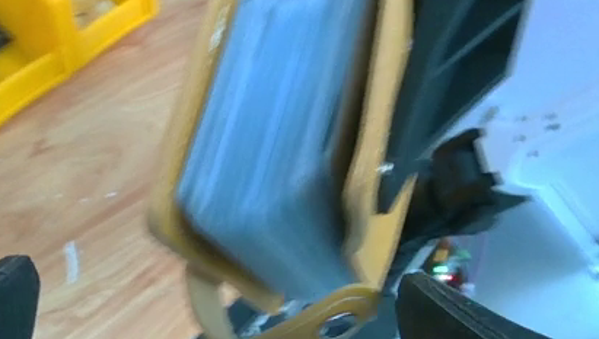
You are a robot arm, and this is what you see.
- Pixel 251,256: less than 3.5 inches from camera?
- Nope
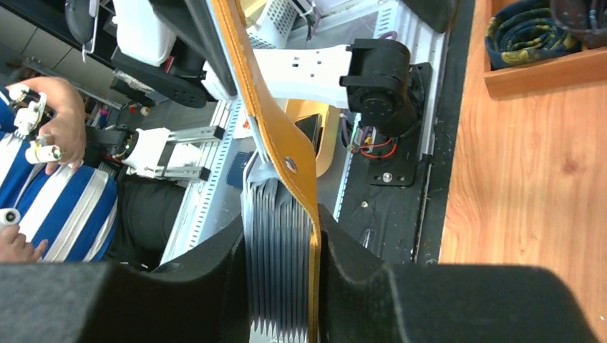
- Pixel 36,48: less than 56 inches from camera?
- Nope
